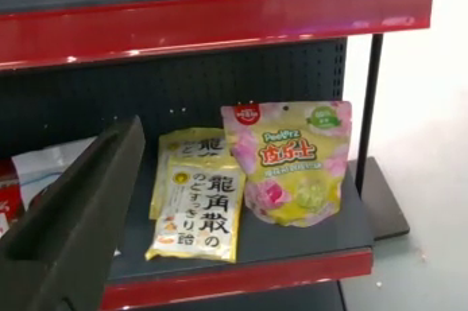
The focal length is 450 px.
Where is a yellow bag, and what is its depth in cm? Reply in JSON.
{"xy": [204, 187], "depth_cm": 72.5}
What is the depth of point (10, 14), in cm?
32.5
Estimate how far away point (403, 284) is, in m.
1.232
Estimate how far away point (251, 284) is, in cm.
66.8
